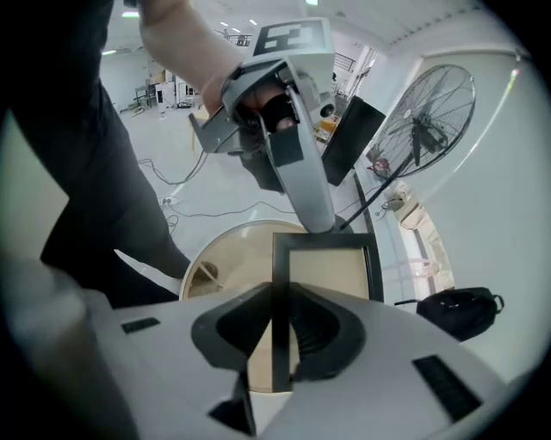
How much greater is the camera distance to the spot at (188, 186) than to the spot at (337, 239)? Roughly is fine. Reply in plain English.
88 centimetres more distance.
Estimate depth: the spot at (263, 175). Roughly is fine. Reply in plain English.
The spot at (263, 175) sits about 14 centimetres away.
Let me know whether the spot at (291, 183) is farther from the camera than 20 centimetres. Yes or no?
No.
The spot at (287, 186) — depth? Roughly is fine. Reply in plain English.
10 centimetres, roughly.
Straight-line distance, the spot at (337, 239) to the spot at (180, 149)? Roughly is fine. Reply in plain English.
My estimate is 191 centimetres.
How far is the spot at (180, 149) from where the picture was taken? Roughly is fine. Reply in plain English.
Estimated at 124 centimetres.
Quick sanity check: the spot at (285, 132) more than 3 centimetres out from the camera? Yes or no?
Yes.
